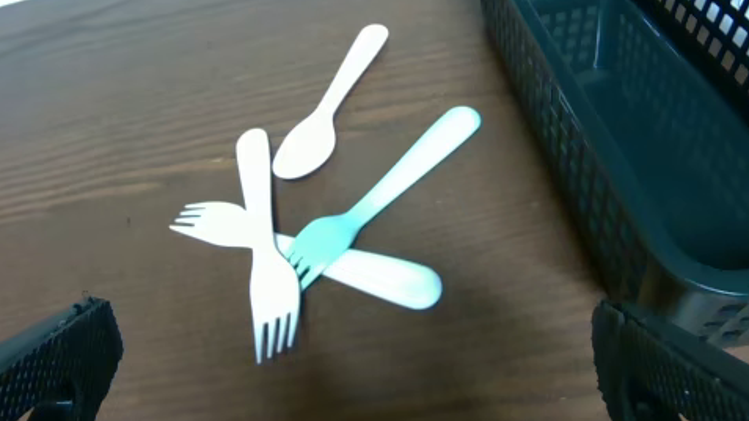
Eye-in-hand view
1. fingertips to the mint-green plastic fork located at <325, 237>, forward component along the approach axis only? (in inches) Use a full sentence.
In the pointing direction, the distance still to close between the jaws and the mint-green plastic fork is 5.6 inches.
2. I need to line up with the dark basket located at <664, 11>. How far sideways? (in inches) Use a full sentence.
I need to move sideways to line up with the dark basket located at <664, 11>, and the move is 8.0 inches right.
3. Along the line the hand is pointing, how far ahead of the fingertips does the dark basket located at <664, 11> lie? (in inches) Use a full sentence.
The along-axis distance from the fingertips to the dark basket located at <664, 11> works out to 10.1 inches.
4. Does the ray from the fingers go within 2 inches of the mint-green plastic fork? (Y/N)
N
